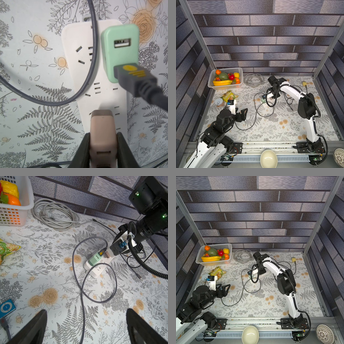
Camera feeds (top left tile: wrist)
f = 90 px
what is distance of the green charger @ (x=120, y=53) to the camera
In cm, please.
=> 6.8 centimetres or so.
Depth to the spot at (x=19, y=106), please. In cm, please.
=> Close to 16.8 centimetres.
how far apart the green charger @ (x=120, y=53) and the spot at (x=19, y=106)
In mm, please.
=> Roughly 170 millimetres in a straight line.
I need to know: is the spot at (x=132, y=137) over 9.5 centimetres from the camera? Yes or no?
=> yes
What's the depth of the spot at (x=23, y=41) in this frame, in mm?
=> Approximately 137 millimetres.
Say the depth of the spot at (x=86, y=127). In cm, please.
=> I'd estimate 14.9 centimetres.
